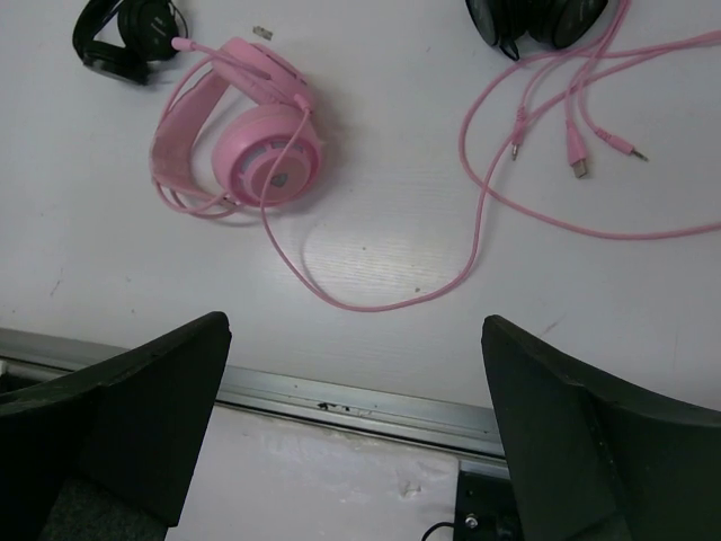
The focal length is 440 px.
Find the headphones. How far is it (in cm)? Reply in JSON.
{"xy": [266, 154], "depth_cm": 39.4}
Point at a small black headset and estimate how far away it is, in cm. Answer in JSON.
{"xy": [147, 21], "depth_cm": 50.6}
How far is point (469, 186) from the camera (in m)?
0.42
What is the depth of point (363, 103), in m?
0.46
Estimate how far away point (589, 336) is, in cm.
36.9
